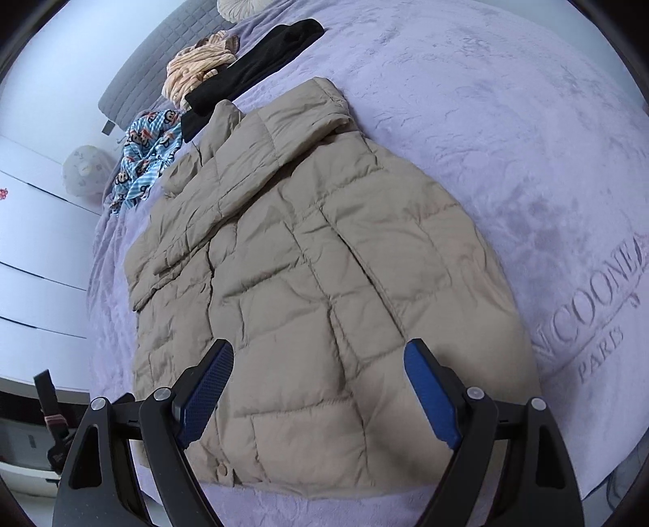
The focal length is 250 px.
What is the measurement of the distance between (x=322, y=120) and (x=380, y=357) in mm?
232

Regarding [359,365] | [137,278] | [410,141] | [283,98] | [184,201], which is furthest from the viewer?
[137,278]

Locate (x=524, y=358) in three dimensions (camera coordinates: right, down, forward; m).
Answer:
(0.116, 0.046, 0.099)

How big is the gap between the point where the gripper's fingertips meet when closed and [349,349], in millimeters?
53

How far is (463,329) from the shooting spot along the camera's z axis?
0.437 ft

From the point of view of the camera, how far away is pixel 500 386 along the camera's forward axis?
101 millimetres

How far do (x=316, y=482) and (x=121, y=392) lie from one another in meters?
0.60

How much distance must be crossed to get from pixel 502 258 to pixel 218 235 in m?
0.32

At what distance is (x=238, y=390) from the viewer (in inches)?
8.35

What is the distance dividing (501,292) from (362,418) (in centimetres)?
12.3

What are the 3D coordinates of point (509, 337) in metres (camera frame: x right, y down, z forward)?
(0.109, 0.035, 0.108)

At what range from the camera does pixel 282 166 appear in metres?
0.25

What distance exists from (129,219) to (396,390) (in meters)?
0.91

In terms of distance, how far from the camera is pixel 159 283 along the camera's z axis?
37.3 cm

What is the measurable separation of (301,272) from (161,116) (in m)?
0.91

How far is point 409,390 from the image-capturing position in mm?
140

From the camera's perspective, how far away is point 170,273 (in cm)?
36.8

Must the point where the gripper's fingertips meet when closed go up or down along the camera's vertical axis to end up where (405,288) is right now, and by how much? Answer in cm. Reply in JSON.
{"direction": "up", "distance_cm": 2.8}

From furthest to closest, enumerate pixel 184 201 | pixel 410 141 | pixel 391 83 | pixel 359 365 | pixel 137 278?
1. pixel 137 278
2. pixel 184 201
3. pixel 391 83
4. pixel 410 141
5. pixel 359 365

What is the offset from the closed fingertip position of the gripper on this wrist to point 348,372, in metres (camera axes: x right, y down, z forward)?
(0.020, 0.033, 0.041)

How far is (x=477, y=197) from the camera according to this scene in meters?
0.17

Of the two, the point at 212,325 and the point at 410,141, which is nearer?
the point at 410,141

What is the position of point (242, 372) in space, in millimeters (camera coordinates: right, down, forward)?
(-72, 91, 217)

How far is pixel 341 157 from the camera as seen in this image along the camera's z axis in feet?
0.74

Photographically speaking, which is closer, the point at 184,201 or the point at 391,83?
the point at 391,83

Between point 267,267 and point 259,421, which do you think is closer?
point 259,421

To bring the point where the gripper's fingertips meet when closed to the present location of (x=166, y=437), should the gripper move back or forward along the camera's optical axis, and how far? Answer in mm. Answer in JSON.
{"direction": "back", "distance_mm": 80}
